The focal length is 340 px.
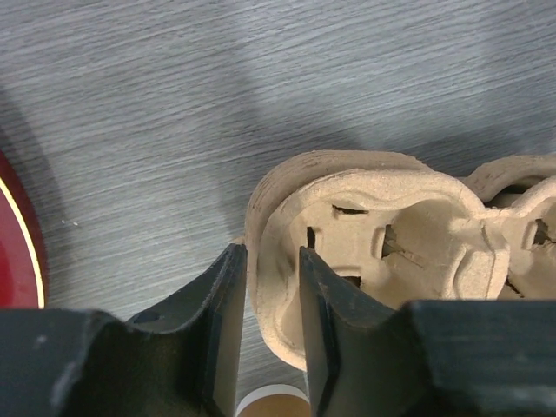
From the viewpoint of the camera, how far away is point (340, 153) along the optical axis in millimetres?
160

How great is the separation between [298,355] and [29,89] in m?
0.191

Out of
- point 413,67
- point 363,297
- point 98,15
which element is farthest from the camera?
point 413,67

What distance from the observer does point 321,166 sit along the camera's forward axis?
0.492ft

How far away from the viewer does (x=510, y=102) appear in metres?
0.215

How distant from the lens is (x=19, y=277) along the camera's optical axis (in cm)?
19.1

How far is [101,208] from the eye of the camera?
0.651 feet

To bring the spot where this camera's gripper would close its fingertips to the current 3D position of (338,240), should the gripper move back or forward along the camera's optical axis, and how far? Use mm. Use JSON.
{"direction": "forward", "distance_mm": 43}

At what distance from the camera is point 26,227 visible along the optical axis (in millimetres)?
171

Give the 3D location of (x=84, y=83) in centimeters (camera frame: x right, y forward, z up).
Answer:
(-10.0, 17.5, 6.5)

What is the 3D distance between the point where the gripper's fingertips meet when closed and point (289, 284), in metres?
0.017

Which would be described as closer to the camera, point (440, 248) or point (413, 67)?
point (440, 248)

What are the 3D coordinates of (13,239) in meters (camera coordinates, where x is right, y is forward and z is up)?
(-0.143, 0.182, -0.016)

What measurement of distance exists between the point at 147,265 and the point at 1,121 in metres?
0.109

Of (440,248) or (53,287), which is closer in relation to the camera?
(440,248)

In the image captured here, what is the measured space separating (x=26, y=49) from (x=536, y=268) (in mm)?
317

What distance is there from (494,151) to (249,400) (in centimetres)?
25.2

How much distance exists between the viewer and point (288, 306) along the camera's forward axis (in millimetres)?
159

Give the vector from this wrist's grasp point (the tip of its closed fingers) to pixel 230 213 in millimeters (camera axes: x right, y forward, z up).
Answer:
(-26, 62, 16)

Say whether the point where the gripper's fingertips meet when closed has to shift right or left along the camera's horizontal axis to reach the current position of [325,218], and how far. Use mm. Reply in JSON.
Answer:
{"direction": "right", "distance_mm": 29}

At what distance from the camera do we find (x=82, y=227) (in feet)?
0.658

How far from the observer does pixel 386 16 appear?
18.6 cm

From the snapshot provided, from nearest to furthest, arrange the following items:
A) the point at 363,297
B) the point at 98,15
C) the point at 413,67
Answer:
the point at 363,297 → the point at 98,15 → the point at 413,67

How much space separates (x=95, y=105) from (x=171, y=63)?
46mm

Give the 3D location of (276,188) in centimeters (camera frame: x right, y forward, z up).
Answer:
(-0.1, 14.9, 1.0)

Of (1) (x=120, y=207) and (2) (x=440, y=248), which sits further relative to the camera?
(1) (x=120, y=207)
